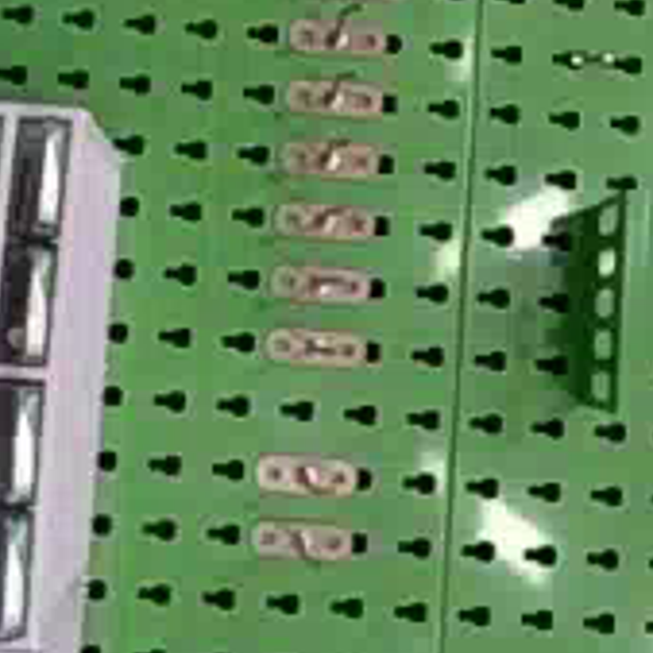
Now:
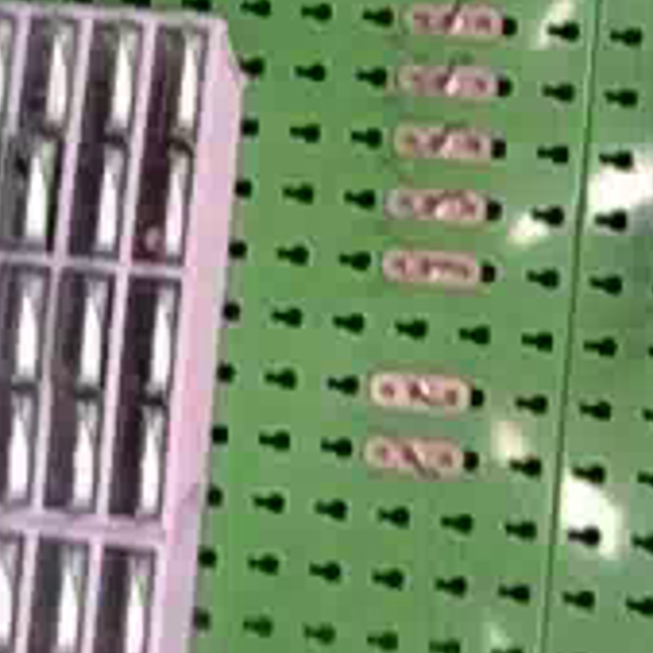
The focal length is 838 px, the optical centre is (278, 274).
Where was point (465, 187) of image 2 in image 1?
[349, 265]
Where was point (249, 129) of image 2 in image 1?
[127, 208]
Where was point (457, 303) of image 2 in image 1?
[343, 383]
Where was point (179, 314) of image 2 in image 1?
[43, 418]
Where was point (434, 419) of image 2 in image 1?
[322, 502]
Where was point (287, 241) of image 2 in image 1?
[168, 323]
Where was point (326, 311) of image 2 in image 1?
[210, 394]
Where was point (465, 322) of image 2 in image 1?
[350, 402]
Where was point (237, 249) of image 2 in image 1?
[116, 331]
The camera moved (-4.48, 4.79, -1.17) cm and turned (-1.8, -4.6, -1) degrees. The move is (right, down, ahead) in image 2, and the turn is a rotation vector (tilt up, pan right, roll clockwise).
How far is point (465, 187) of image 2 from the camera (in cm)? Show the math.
In image 1: (349, 265)
Lens distortion: small
With the camera's turn undone = (349, 265) rotated by (1.8, 4.6, 1) degrees = (418, 240)
Parallax in y = 240 - 187 = 53 px
Pixels from centre = 240 - 274 = -34 px
Depth = (focal length * move down - pixels from centre * move ahead) / parallax = (838 * 4.79 - (-34) * (-1.17)) / 53 = (4014.02 - 39.78) / 53 = 3974.24 / 53 = 75.0 cm
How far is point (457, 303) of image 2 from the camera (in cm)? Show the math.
In image 1: (343, 383)
Lens distortion: small
With the camera's turn undone = (343, 383) rotated by (1.8, 4.6, 1) degrees = (409, 359)
Parallax in y = 359 - 303 = 56 px
Pixels from centre = 359 - 274 = 85 px
Depth = (focal length * move down - pixels from centre * move ahead) / parallax = (838 * 4.79 - 85 * (-1.17)) / 56 = (4014.02 - (-99.45)) / 56 = 4113.47 / 56 = 73.5 cm
